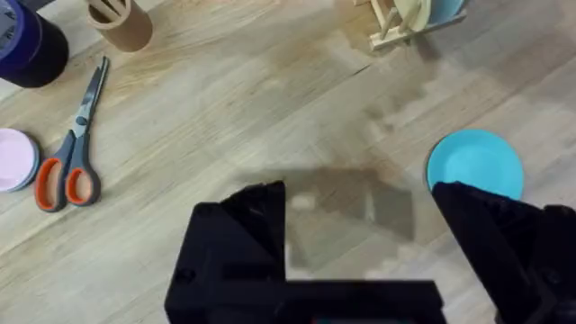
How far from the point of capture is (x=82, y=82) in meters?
0.438

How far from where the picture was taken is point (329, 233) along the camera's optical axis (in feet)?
1.324

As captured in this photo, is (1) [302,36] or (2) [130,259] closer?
(2) [130,259]

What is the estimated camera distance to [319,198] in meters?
0.409

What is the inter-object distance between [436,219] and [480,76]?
19.4cm

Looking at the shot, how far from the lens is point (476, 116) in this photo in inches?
16.39

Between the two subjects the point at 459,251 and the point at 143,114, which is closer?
the point at 459,251

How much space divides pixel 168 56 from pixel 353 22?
0.251 meters

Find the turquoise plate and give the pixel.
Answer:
(474, 162)

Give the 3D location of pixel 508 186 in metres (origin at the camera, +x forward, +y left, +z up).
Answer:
(0.398, -0.272, -0.026)

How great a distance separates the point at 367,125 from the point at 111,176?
0.335m

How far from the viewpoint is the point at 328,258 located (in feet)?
1.311

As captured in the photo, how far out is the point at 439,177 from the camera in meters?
0.403

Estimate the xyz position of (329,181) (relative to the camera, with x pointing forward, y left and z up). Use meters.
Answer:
(0.411, -0.056, -0.020)

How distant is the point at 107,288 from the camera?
1.321ft

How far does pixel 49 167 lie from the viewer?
1.358ft

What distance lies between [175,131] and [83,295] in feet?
0.757
